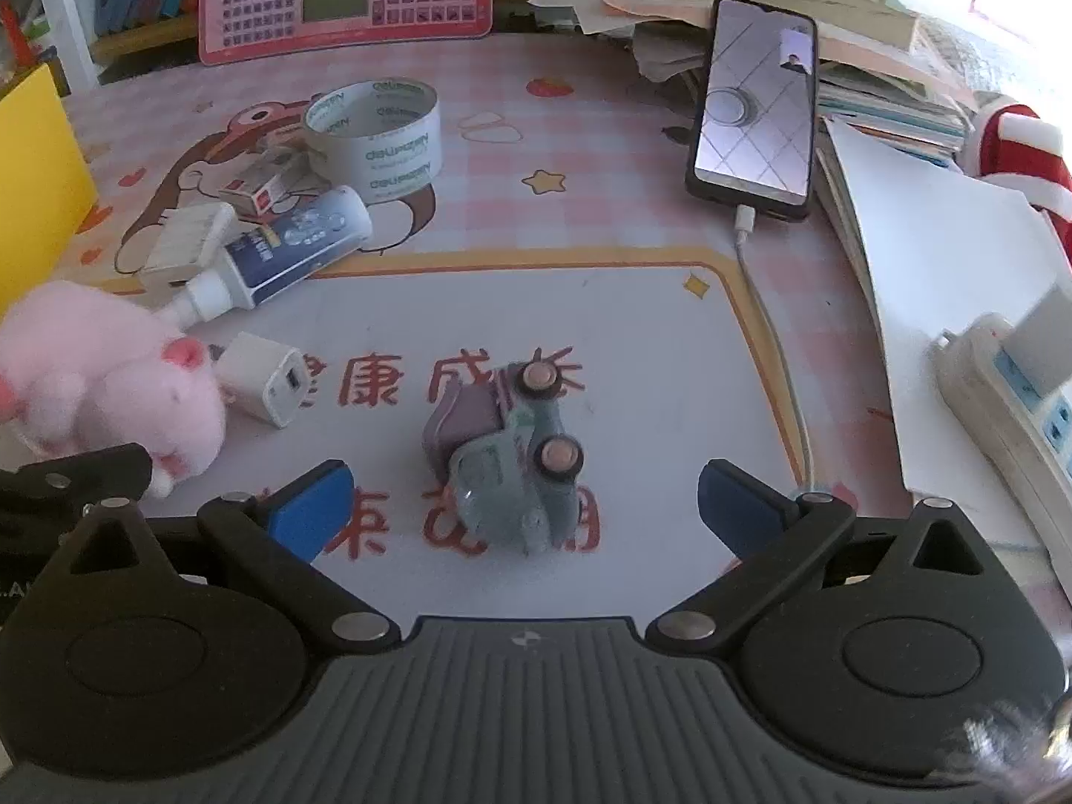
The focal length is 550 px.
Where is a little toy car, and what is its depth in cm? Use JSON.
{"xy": [497, 443], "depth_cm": 16.3}
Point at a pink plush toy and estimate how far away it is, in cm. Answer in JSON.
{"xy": [68, 350], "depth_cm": 14.3}
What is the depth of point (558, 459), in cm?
15.5
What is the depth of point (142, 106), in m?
0.42
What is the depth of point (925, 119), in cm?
34.3
